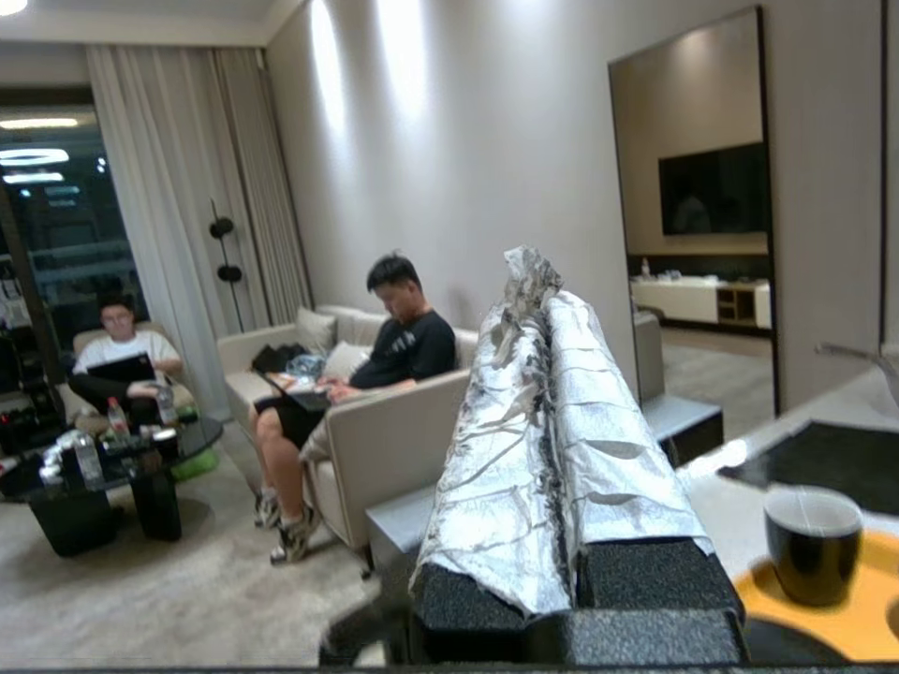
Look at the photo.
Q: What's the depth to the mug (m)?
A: about 0.597 meters
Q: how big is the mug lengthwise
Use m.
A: about 0.123 meters
